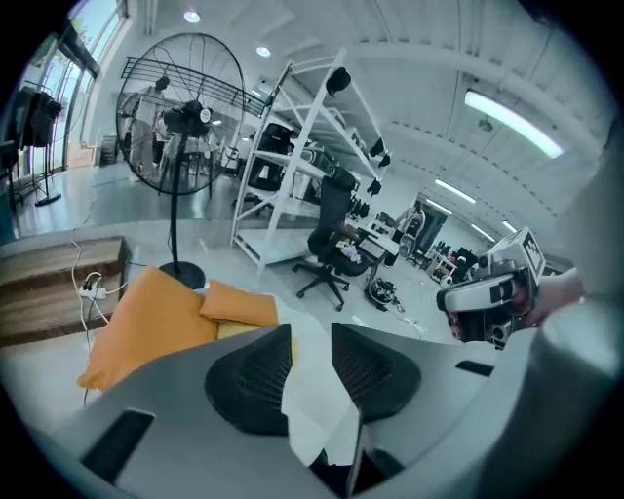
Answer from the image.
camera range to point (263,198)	1.2 m.
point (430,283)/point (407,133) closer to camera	Point (407,133).
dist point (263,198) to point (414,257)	5.3 m.
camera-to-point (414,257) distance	4.5 m.
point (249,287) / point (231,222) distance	0.8 m.
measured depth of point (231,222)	1.5 m.
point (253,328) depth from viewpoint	0.6 m.
